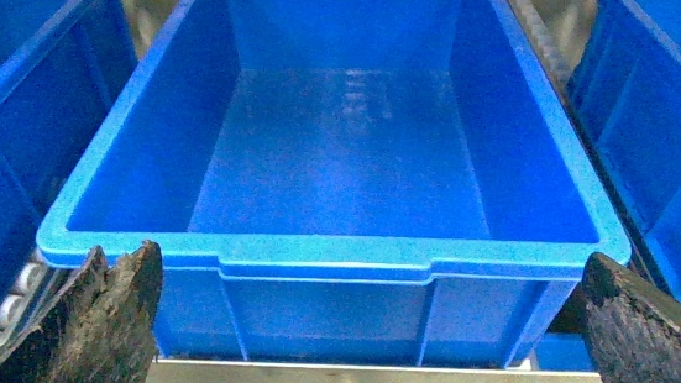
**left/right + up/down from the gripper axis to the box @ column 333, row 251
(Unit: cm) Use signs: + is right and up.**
(-0.8, -11.8)

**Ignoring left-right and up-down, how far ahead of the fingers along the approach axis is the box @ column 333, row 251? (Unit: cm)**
13.8

